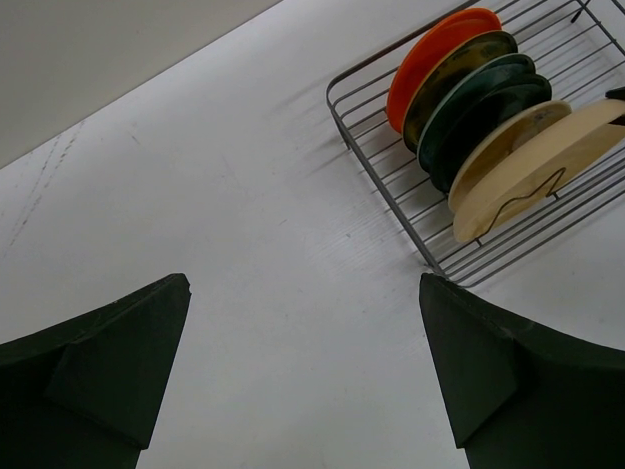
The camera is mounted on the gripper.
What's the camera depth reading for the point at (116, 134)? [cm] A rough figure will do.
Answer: Roughly 52 centimetres from the viewpoint.
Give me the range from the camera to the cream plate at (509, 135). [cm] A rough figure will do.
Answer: Roughly 36 centimetres from the viewpoint.
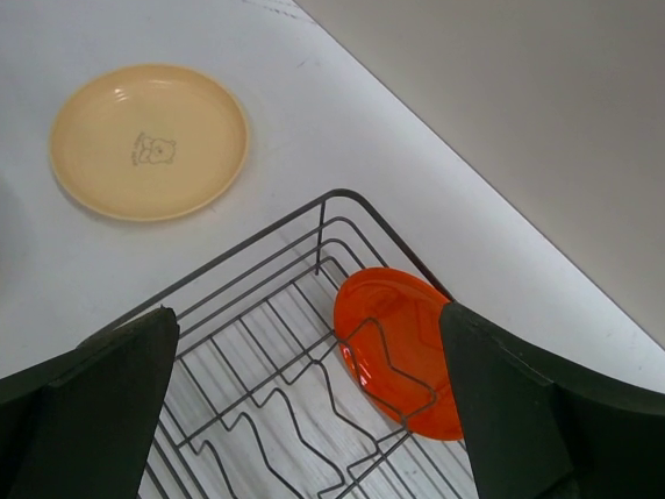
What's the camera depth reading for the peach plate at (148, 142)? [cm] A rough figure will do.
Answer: Roughly 49 centimetres from the viewpoint.
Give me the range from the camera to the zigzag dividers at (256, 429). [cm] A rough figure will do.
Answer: Roughly 39 centimetres from the viewpoint.
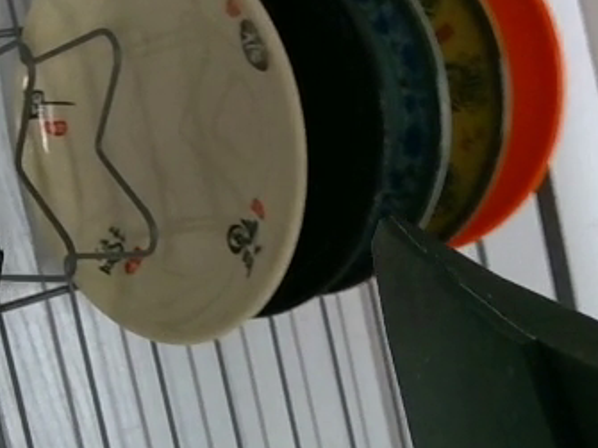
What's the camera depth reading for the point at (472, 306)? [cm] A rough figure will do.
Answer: Roughly 10 centimetres from the viewpoint.
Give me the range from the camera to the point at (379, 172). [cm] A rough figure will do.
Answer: Roughly 23 centimetres from the viewpoint.
